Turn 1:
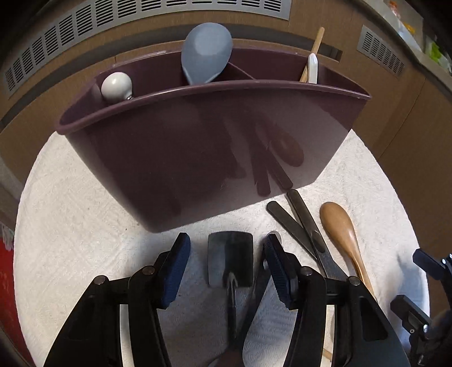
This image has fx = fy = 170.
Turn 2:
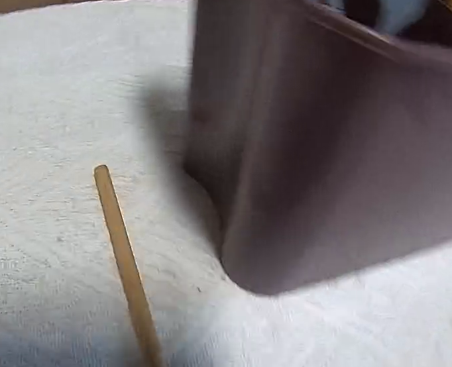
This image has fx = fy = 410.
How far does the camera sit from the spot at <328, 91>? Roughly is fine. 3 in
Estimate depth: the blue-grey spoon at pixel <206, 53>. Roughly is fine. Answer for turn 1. 3 in
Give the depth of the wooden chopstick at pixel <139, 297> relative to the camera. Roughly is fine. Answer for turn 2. 5 in
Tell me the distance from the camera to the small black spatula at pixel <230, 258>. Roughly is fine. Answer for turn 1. 4 in
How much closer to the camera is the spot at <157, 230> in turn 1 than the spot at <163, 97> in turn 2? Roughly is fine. 3 in
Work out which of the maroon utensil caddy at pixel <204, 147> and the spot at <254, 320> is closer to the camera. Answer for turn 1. the maroon utensil caddy at pixel <204, 147>
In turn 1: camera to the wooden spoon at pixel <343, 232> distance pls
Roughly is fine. 5 in
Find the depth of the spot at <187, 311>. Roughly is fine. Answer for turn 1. 4 in
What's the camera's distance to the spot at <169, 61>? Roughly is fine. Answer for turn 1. 3 in
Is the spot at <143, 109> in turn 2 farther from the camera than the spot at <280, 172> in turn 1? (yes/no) yes
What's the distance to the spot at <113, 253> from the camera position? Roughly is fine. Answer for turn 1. 4 in
